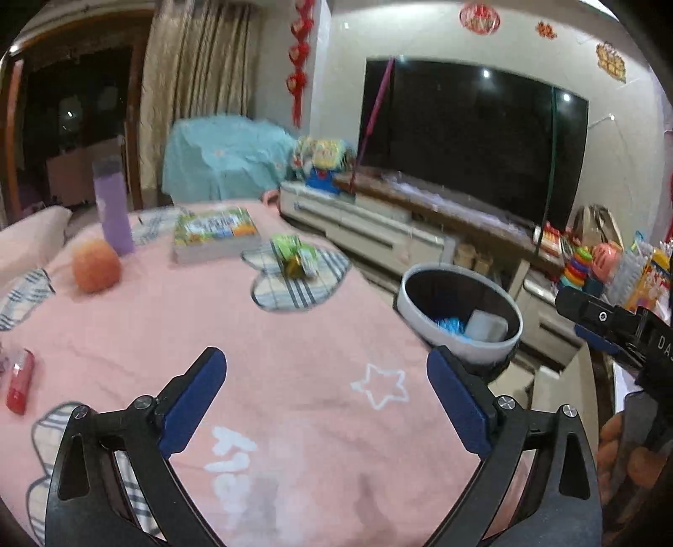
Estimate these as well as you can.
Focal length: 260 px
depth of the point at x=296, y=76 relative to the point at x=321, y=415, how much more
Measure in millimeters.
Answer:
approx. 1319 millimeters
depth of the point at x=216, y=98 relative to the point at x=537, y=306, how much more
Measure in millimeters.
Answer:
approx. 1120 millimeters
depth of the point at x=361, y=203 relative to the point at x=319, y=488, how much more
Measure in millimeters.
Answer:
approx. 1210 millimeters
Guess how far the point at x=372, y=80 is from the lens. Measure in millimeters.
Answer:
approx. 1141 millimeters
